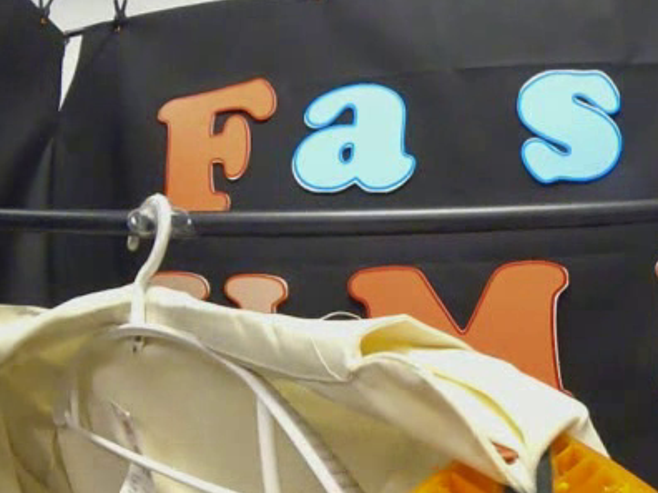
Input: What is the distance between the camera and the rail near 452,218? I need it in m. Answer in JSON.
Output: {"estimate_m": 0.36}
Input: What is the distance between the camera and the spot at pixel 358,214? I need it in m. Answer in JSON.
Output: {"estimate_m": 0.37}
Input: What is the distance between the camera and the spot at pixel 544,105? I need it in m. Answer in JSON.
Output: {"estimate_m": 0.94}
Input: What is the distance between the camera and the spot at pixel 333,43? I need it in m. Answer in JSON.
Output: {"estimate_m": 1.13}
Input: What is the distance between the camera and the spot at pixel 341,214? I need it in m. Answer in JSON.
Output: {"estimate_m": 0.37}
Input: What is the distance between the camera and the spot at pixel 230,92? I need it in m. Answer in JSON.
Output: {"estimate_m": 1.15}
